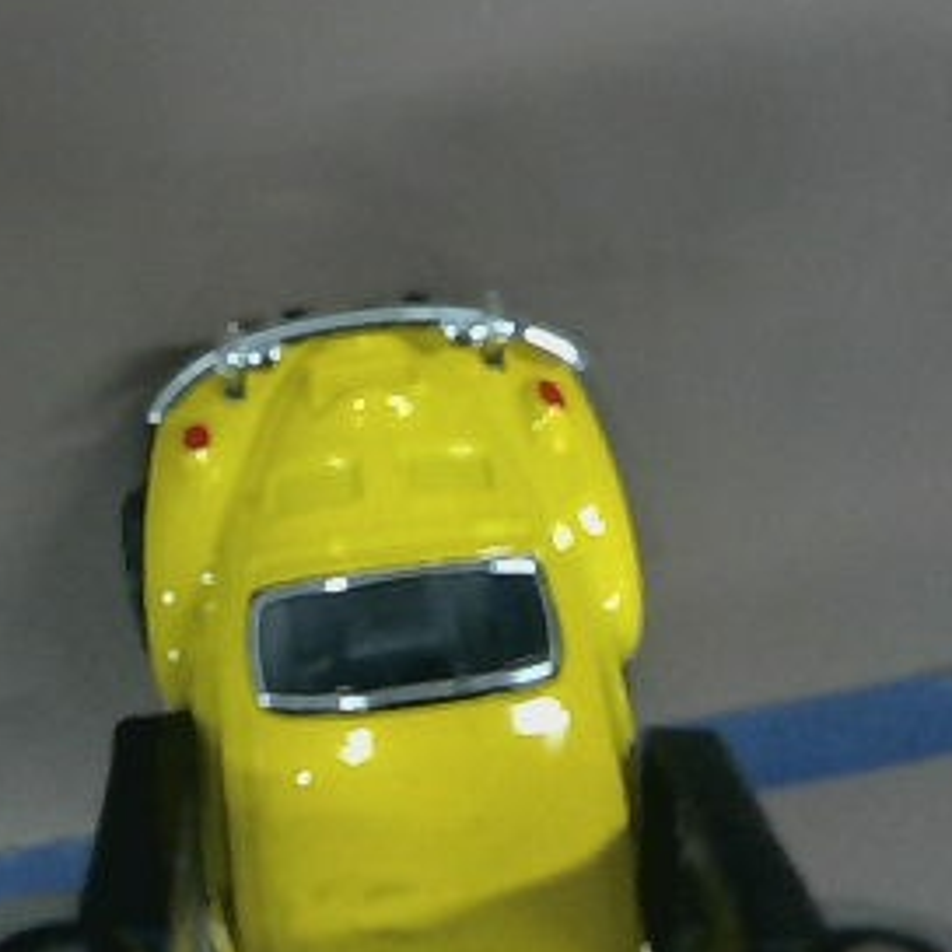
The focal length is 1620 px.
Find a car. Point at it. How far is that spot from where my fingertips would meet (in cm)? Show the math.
Where the fingertips would meet: pixel (415, 823), depth ≈ 16.0 cm
Car: pixel (376, 540), depth ≈ 13.7 cm
Ahead = object depth - fingertip depth = 13.7 - 16.0 = -2.3 cm
Right of the fingertips ≈ -0.5 cm
Down from the fingertips ≈ -3.2 cm
Straight-line distance = sqrt(ahead^2 + right^2 + down^2) = sqrt((-2.3)^2 + (-0.5)^2 + (-3.2)^2) = 4.0 cm
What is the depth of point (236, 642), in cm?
13.5
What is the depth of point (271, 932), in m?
0.129
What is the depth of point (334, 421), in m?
0.143
